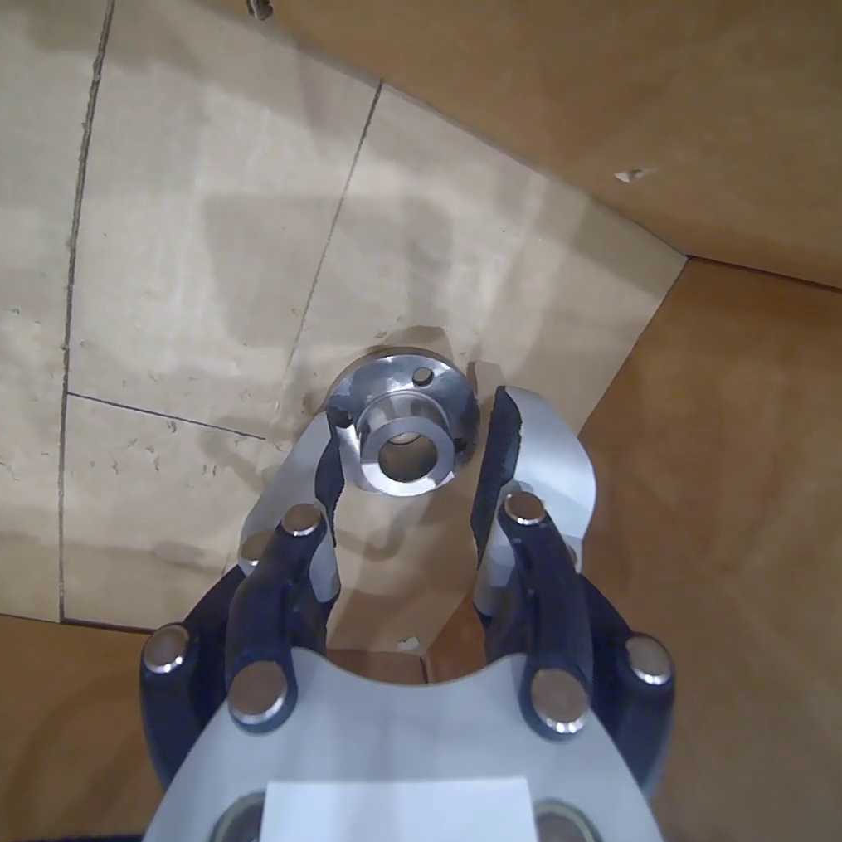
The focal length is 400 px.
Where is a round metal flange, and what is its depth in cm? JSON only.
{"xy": [405, 415], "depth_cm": 12.1}
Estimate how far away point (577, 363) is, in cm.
14.5
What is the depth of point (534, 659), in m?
0.062
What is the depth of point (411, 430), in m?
0.122
